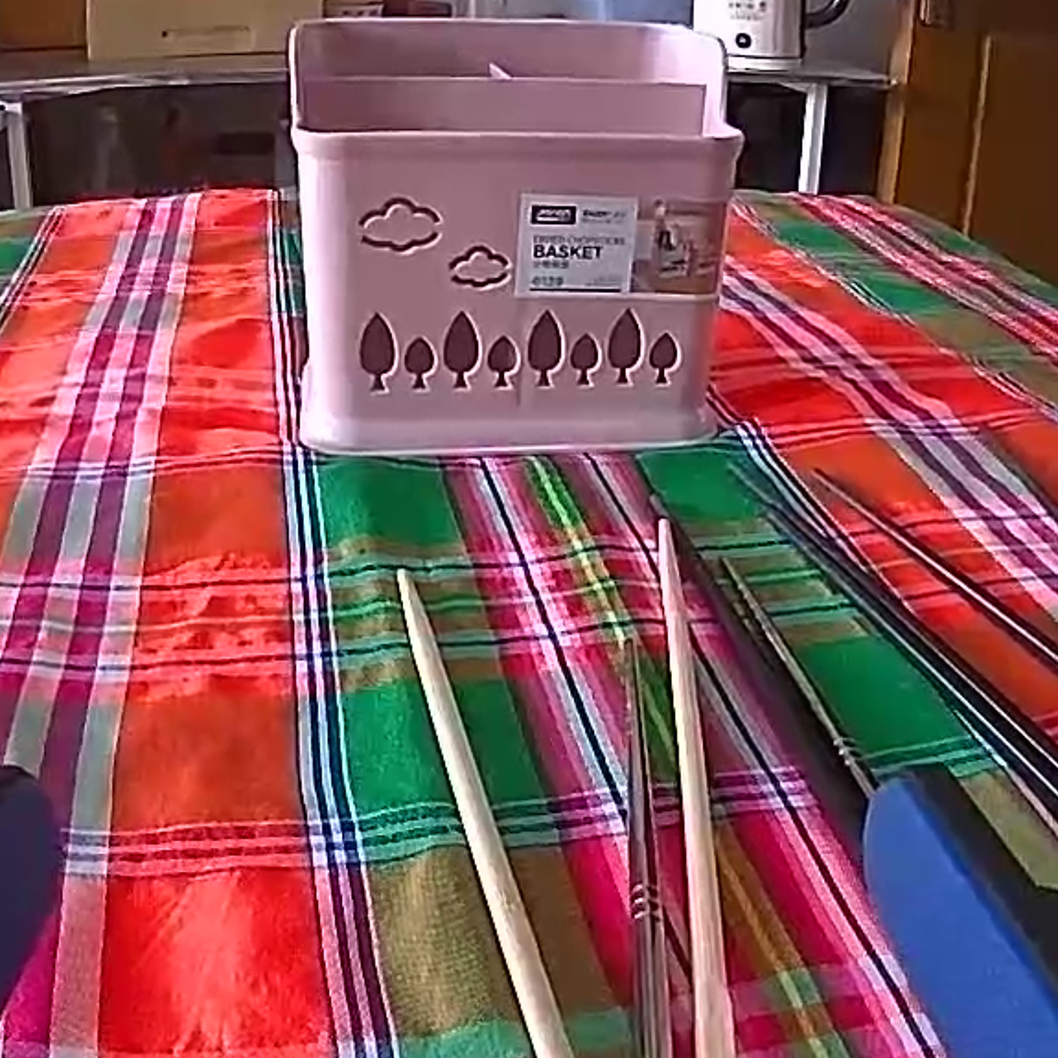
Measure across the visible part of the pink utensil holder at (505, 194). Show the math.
Real size ≈ 13.8 cm
Edges: (303, 238), (724, 231)
Size in pixels = sqrt((724 - 303)^2 + (238 - 231)^2) = 421 px
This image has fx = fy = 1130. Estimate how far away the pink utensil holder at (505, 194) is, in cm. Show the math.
Depth = focal length * real size / size in pixels = 1130 * 13.8 / 421 = 37.0 cm
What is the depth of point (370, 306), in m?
0.364
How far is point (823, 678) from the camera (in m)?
0.276
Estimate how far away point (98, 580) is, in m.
0.306
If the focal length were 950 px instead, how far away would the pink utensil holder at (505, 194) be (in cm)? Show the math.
Depth = focal length * real size / size in pixels = 950 * 13.8 / 421 = 31.1 cm
